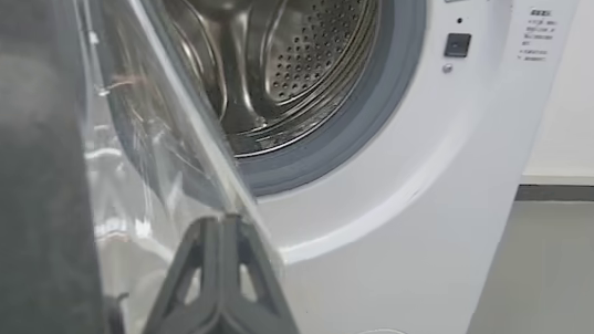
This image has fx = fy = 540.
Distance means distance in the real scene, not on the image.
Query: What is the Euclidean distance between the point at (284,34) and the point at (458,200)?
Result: approx 43.2 centimeters
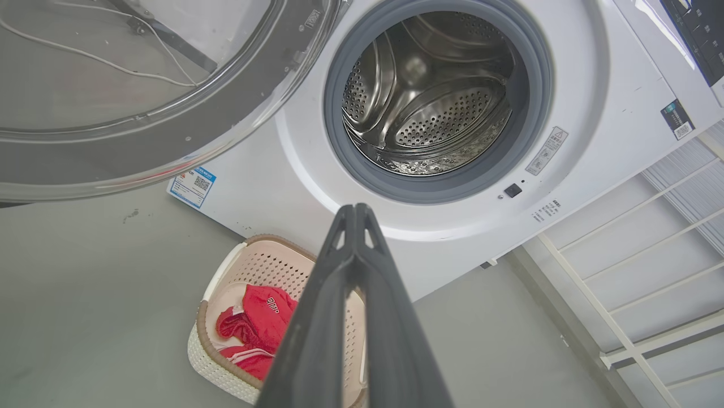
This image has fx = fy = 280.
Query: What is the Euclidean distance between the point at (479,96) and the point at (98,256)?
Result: approx 91.3 centimeters
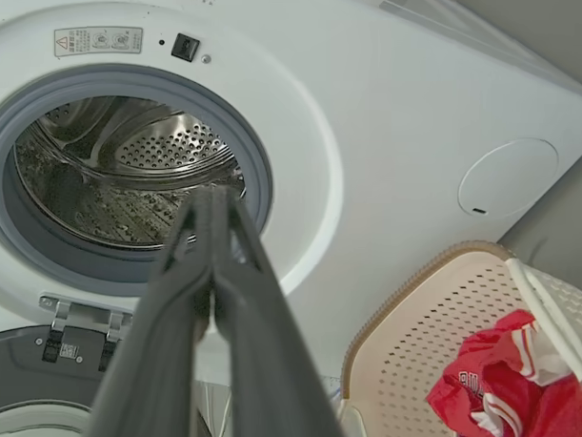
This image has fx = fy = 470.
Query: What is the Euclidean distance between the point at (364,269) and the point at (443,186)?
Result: approx 14.7 centimeters
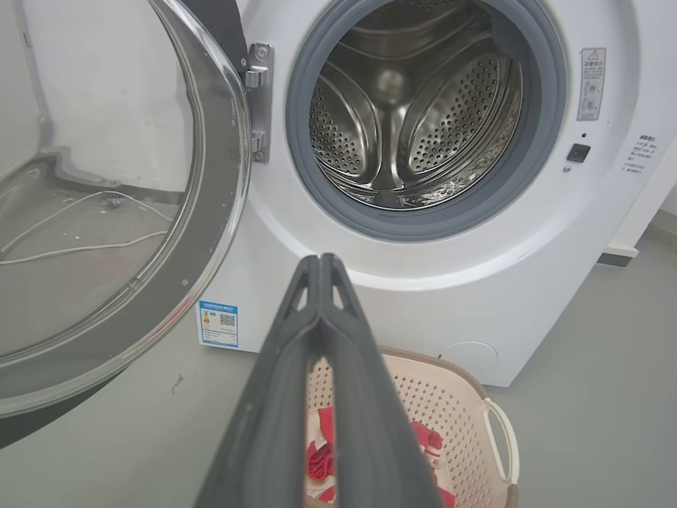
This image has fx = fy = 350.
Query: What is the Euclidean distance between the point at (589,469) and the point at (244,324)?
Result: approx 65.6 centimeters
